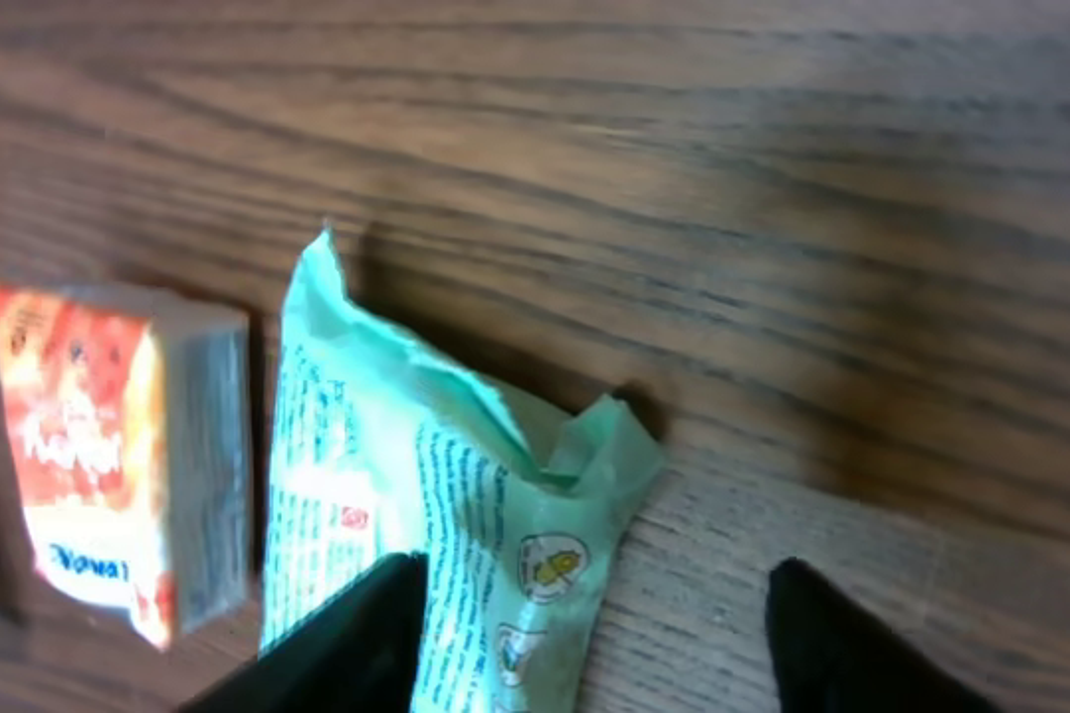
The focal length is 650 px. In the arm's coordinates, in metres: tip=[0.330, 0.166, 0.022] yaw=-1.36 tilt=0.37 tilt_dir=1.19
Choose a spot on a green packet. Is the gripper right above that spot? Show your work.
Green packet: pixel (448, 515)
Where the gripper would land: (613, 564)
Offset right in the picture ≈ -0.025 m
Offset up in the picture ≈ 0.007 m
Picture right, in the arm's axes = (cos(yaw), sin(yaw)) = (cos(-1.36), sin(-1.36)) = (0.209, -0.978)
Picture up, in the arm's axes = (-sin(yaw), cos(yaw)) = (0.978, 0.209)
Move = offset right × picture right + offset up × picture up = -0.025 × (0.209, -0.978) + 0.007 × (0.978, 0.209) = (0.002, 0.026) m
Goal = tip + move = (0.330, 0.166) + (0.002, 0.026) = (0.332, 0.192) m
Distance to move = √(0.002² + 0.026²) = 0.026 m
Lined up (within 0.02 m)? 0.026 ≥ 0.02, so no
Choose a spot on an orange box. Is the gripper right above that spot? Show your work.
Orange box: pixel (111, 456)
Where the gripper would land: (613, 564)
Offset right in the picture ≈ -0.111 m
Offset up in the picture ≈ 0.003 m
Picture right, in the arm's axes = (cos(yaw), sin(yaw)) = (cos(-1.36), sin(-1.36)) = (0.209, -0.978)
Picture up, in the arm's axes = (-sin(yaw), cos(yaw)) = (0.978, 0.209)
Move = offset right × picture right + offset up × picture up = -0.111 × (0.209, -0.978) + 0.003 × (0.978, 0.209) = (-0.020, 0.109) m
Goal = tip + move = (0.330, 0.166) + (-0.020, 0.109) = (0.310, 0.275) m
Distance to move = √((-0.020)² + 0.109²) = 0.111 m
Lined up (within 0.02 m)? 0.111 ≥ 0.02, so no
